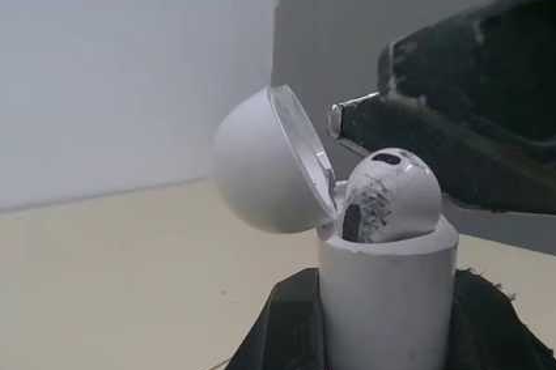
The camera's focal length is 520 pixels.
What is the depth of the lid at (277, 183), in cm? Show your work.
True size ≈ 1.9 cm
Opposite edges: (242, 103), (299, 231)
Apparent size = √((299 − 242)² + (231 − 103)²) = 140 px
Distance from the camera = focal length × true size / apparent size = 520 × 1.9 / 140 = 7.1 cm
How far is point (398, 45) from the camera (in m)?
0.071
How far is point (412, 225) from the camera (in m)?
0.069
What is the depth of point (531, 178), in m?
0.067
